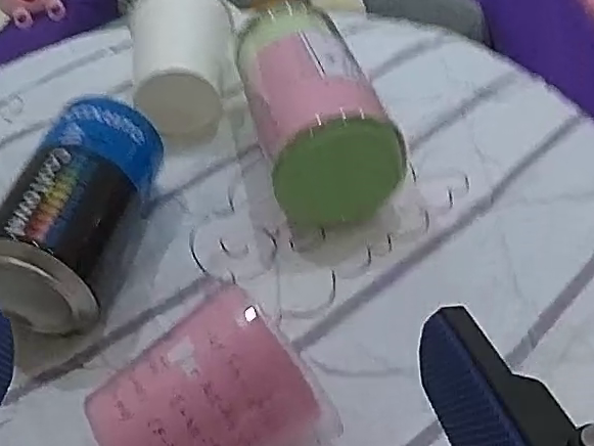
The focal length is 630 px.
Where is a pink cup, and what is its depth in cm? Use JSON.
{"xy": [216, 407], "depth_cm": 17.8}
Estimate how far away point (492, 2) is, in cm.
79.4
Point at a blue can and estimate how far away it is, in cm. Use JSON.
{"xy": [51, 255], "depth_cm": 24.8}
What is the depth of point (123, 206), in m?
0.292
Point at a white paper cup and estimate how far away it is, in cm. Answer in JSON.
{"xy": [182, 19], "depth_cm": 39.3}
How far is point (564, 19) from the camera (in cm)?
71.2
